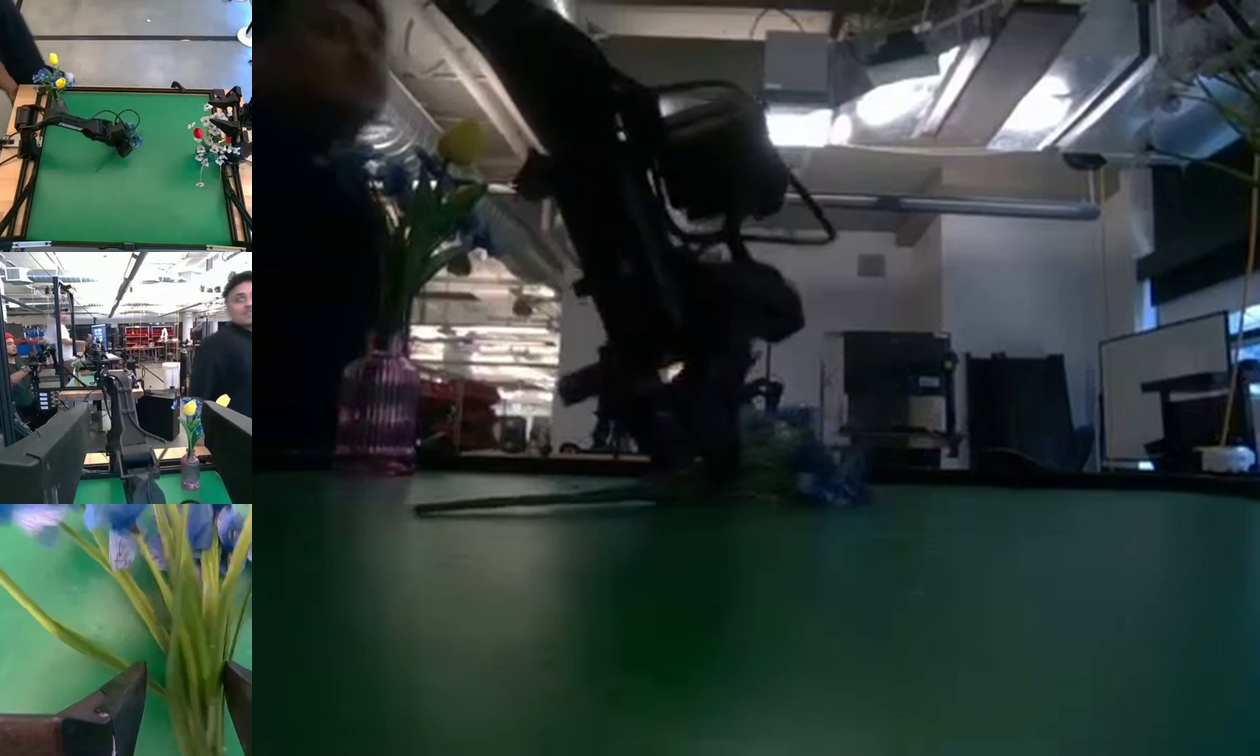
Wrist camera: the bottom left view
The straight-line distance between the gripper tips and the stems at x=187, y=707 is 1.7 centimetres.
